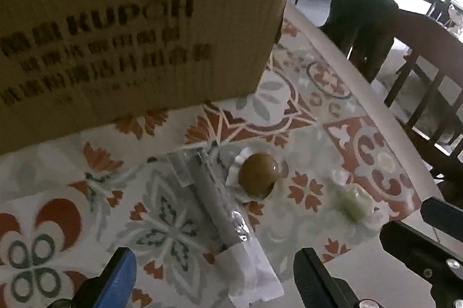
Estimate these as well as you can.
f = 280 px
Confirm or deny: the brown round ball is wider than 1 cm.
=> yes
